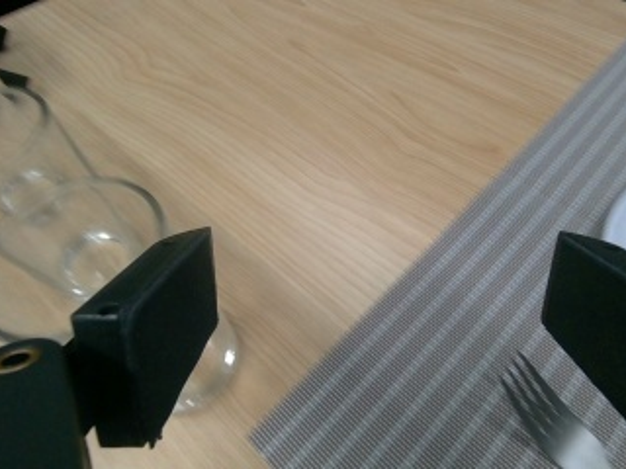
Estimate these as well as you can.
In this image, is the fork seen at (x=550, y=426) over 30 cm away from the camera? No.
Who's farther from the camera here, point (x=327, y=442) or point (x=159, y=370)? point (x=327, y=442)
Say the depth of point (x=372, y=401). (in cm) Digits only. 20.9
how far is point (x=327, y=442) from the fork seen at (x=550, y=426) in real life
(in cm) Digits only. 10.5
